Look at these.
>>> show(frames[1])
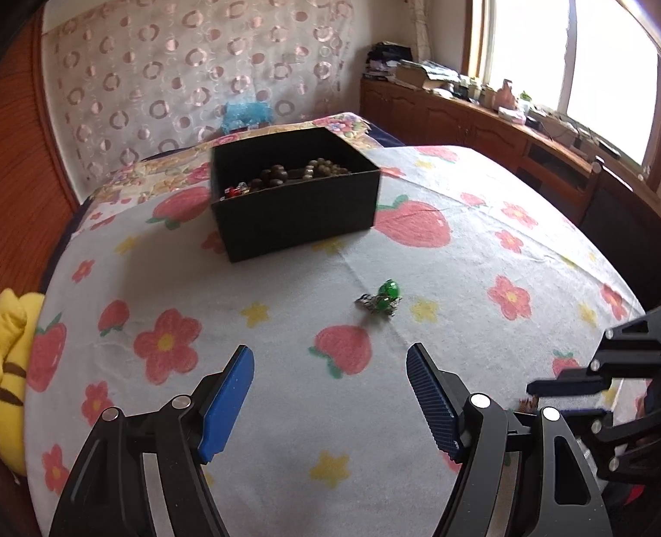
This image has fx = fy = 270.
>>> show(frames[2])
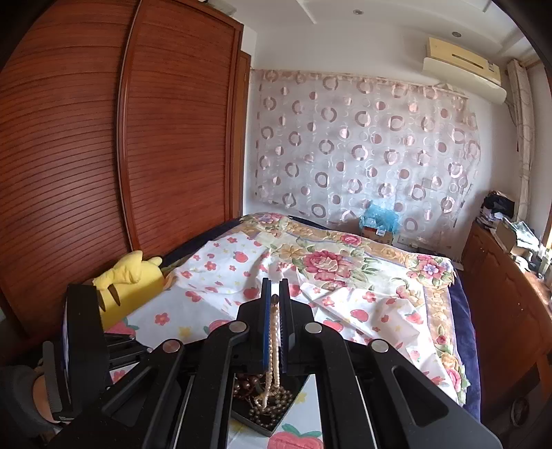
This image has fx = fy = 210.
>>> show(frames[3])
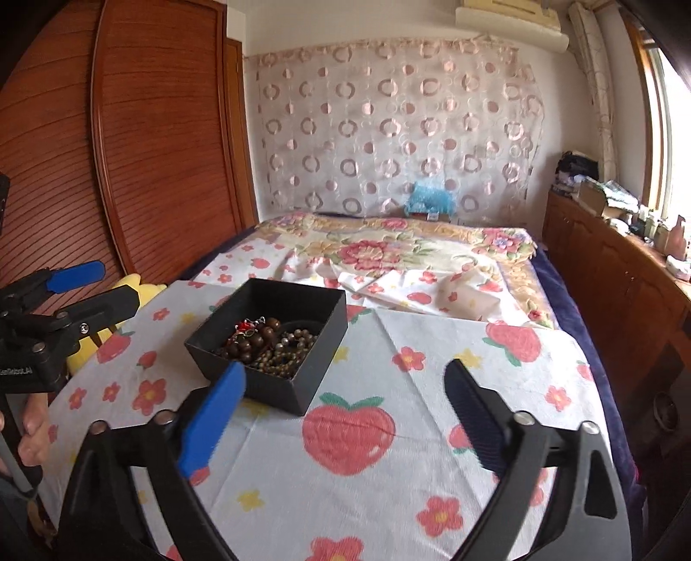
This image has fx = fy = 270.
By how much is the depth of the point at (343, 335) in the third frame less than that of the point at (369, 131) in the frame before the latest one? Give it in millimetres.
1310 mm
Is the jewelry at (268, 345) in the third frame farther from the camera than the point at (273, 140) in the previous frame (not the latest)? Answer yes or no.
no
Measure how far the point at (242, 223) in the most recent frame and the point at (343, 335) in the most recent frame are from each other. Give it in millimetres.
approximately 1275 mm
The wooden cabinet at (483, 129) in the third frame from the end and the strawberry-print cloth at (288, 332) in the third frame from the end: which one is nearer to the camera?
the strawberry-print cloth
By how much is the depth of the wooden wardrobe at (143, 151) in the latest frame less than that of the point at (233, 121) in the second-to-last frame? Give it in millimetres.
512 mm
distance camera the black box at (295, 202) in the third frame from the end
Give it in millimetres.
approximately 183 mm
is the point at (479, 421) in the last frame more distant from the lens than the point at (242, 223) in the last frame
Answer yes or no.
no
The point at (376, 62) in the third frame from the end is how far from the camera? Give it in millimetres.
approximately 1661 mm
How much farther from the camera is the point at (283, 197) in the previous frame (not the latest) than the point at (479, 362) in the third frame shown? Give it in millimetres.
1993 mm
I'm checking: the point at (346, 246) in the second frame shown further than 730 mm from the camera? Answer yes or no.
yes
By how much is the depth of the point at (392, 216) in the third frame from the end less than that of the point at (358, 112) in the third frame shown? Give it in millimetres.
1420 mm
